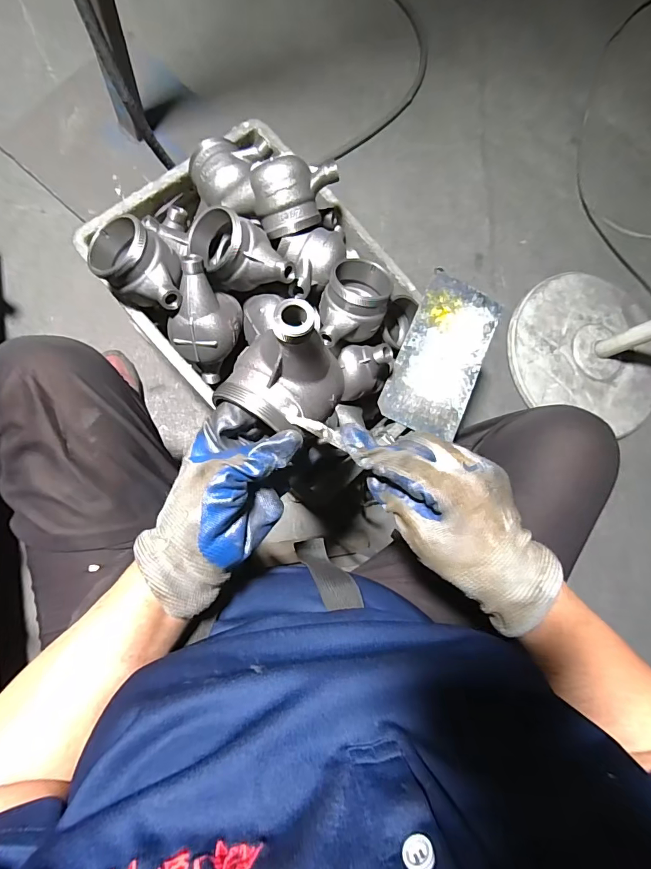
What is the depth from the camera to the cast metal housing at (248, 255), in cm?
51.5
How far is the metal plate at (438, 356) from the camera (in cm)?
60.0
